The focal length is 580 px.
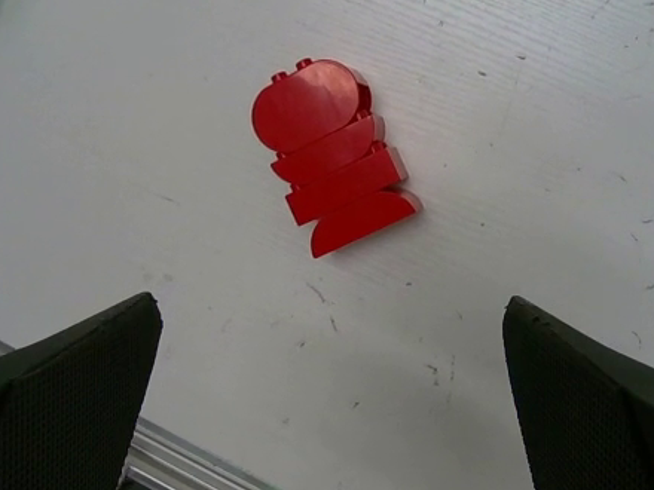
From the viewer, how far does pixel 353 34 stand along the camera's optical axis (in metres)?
0.332

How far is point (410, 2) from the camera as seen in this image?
1.050 feet

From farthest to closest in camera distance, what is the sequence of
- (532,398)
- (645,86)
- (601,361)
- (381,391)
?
(381,391)
(645,86)
(532,398)
(601,361)

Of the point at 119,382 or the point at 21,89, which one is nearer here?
the point at 119,382

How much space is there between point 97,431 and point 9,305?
0.368 metres

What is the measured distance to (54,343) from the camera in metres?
0.111

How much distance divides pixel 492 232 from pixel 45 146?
301 mm

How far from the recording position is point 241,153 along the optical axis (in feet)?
1.191

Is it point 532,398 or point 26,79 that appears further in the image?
point 26,79

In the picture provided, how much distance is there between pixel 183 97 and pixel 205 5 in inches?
2.23

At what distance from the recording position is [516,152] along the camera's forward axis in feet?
1.045

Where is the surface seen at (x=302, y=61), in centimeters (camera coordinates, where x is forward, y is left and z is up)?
(31.5, 1.3, 9.9)

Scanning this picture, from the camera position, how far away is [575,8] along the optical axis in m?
0.298

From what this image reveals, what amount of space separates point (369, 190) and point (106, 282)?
0.206 m

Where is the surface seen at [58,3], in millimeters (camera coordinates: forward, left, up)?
(379, 172, 155)

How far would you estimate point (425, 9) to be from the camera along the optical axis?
0.319 m

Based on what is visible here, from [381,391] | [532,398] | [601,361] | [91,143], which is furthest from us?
[91,143]

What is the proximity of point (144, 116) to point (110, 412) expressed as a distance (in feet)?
0.946

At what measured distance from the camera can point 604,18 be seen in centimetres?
29.5

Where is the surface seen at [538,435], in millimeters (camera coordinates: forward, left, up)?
(120, -45, -40)

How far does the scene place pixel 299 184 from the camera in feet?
1.068

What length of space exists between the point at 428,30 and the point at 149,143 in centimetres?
18.8

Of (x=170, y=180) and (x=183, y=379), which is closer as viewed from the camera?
(x=170, y=180)
